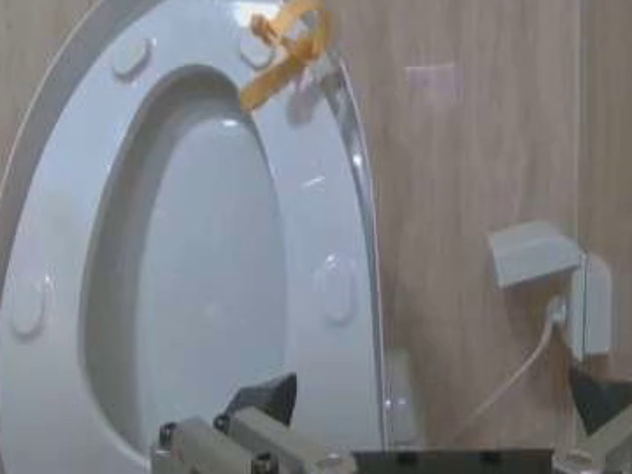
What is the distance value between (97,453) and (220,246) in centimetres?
19.1

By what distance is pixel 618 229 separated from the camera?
2.239 ft

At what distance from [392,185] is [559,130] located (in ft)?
0.90

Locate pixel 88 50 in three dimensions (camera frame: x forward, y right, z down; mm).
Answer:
(654, -240, -151)

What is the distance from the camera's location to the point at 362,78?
88.4 cm

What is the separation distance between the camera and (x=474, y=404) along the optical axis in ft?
2.99

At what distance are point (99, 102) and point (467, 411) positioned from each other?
636mm

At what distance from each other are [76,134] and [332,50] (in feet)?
0.90

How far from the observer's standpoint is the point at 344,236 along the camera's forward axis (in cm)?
55.4

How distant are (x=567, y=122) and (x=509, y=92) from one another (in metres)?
0.10

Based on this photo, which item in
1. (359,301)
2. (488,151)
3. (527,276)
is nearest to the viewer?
(359,301)

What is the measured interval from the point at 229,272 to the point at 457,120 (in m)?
0.43

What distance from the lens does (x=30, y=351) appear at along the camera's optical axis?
2.006ft

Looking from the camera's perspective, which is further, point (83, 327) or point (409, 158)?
point (409, 158)

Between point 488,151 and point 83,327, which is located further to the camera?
point 488,151

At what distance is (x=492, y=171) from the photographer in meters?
0.87

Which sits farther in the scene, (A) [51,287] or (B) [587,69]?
(B) [587,69]

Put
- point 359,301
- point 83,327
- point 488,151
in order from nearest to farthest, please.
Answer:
point 359,301, point 83,327, point 488,151

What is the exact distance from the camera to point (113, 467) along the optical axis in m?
0.60

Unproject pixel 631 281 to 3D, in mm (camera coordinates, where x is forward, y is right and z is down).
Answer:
(646, 385, 42)

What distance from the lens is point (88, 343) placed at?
0.62 metres

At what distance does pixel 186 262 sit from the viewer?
0.65m

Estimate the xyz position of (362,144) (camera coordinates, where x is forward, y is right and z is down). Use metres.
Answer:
(0.561, 0.046, -0.068)
